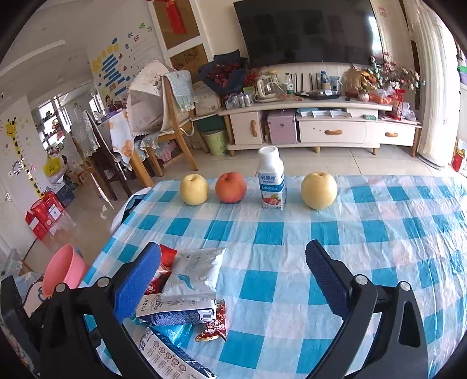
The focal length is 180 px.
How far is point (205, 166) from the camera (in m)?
1.652
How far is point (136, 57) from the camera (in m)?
1.458
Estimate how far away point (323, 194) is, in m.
0.325
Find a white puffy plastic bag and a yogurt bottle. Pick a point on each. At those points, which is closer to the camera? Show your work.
White puffy plastic bag: pixel (193, 277), depth ≈ 25.0 cm
Yogurt bottle: pixel (271, 178), depth ≈ 34.5 cm
Depths: 25.0 < 34.5
Closer: white puffy plastic bag
